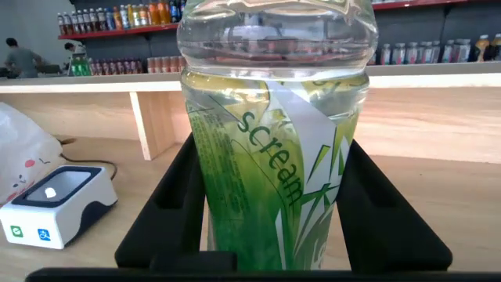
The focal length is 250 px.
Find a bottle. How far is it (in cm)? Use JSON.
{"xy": [274, 86], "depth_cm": 7.2}
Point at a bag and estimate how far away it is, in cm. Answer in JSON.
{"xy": [23, 157], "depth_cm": 48.9}
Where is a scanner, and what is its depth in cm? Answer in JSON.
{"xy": [55, 202], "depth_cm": 33.6}
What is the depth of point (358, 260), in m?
0.081
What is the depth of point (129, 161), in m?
0.593
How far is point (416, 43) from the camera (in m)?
1.692
